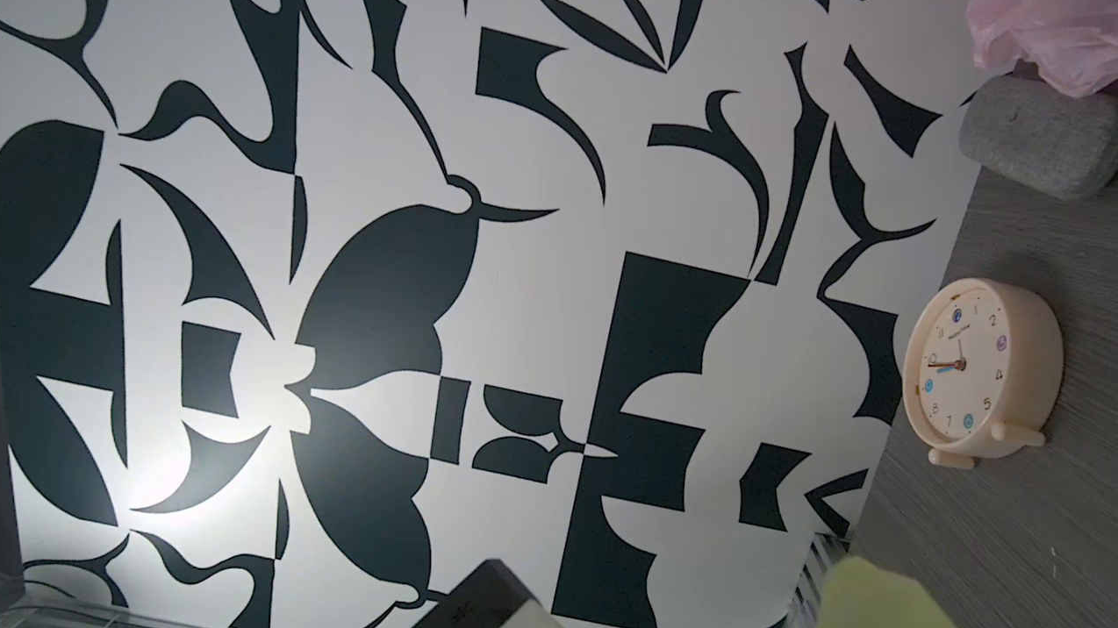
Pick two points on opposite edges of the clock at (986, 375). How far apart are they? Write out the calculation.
True size ~ 12.0 cm
Edge pixels: (905, 362), (1058, 388)
Apparent size = sqrt((1058 - 905)**2 + (388 - 362)**2) = 155 px
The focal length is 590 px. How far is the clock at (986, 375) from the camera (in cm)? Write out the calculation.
Distance = focal length * true size / apparent size = 590 * 12.0 / 155 = 45.7 cm
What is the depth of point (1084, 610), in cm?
34.2
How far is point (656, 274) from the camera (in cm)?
60.7
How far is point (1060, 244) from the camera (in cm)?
40.6
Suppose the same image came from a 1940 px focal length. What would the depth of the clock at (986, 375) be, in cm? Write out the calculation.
Distance = focal length * true size / apparent size = 1940 * 12.0 / 155 = 150.2 cm
